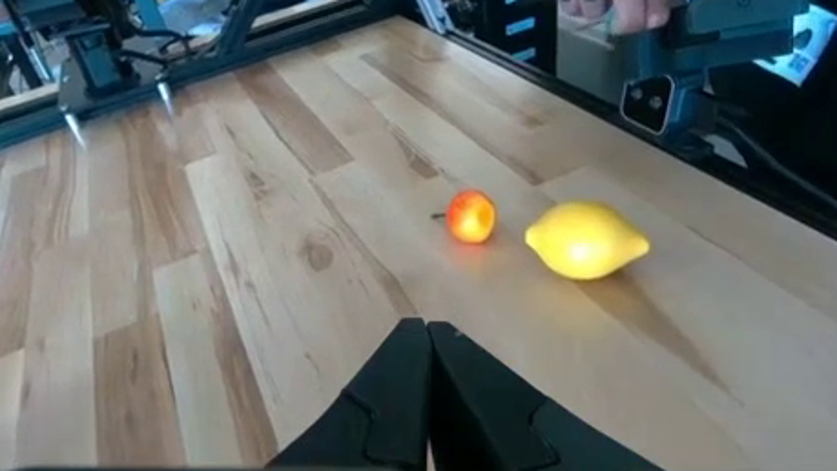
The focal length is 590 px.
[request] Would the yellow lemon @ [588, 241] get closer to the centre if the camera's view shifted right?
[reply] yes
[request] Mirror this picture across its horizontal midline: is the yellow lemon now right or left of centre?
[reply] right
